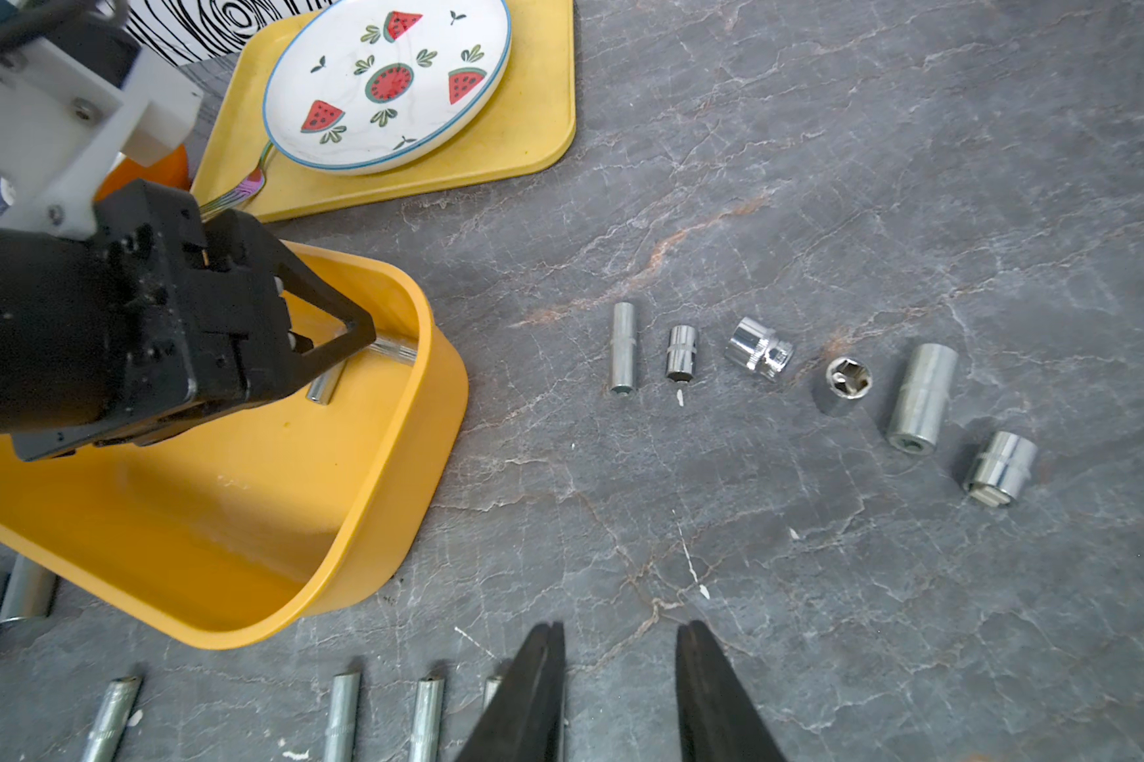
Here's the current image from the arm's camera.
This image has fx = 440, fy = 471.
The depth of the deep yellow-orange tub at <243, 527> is 9.8 inches.
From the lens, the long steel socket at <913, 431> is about 7.8 inches away.
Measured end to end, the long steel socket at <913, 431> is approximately 1.9 inches.
